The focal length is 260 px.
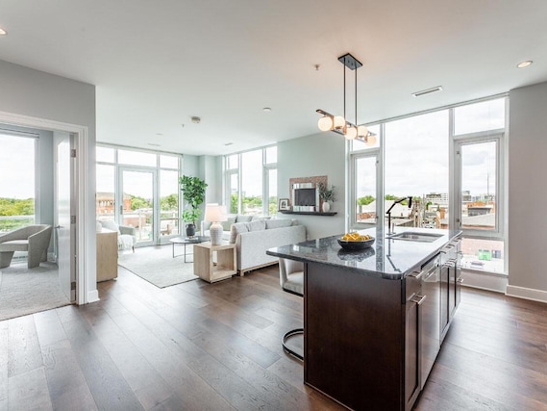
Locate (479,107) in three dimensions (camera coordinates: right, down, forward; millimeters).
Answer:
(3065, -1459, 3862)

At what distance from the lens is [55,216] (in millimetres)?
5306

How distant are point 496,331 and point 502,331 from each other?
6 cm

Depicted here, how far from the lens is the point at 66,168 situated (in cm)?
352

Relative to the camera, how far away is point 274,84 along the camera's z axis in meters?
3.35

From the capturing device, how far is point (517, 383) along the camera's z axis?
1.82 metres

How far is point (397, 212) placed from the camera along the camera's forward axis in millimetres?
4743

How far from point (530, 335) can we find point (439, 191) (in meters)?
2.32

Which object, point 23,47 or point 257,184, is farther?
point 257,184

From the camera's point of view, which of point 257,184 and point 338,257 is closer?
point 338,257

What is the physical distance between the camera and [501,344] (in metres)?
2.32

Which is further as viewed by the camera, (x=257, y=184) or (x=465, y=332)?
(x=257, y=184)

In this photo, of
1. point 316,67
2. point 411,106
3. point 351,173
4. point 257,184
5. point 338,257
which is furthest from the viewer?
point 257,184

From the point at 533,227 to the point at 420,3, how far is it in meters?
3.14

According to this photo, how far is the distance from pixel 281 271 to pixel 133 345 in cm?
147

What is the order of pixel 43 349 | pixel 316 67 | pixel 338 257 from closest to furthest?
pixel 338 257 → pixel 43 349 → pixel 316 67

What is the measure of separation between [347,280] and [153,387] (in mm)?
1521

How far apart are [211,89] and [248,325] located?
2942 mm

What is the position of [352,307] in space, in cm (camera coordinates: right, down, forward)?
(48, 61, 158)

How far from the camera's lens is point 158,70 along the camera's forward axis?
9.84 ft

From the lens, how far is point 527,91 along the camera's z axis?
3.31 metres

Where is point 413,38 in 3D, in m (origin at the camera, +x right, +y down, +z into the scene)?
(1.27, -1.51, 2.36)

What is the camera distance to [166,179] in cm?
800
